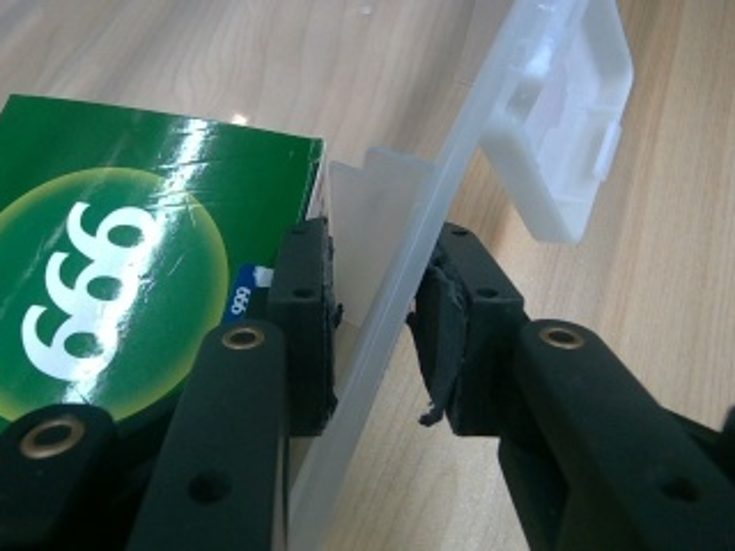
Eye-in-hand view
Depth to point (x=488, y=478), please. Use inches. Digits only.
6

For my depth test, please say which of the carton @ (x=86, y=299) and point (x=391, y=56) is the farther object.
point (x=391, y=56)

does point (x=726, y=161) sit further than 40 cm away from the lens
no

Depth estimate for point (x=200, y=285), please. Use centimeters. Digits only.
10

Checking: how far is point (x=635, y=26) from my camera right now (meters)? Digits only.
0.24

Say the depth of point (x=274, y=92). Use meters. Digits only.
0.22

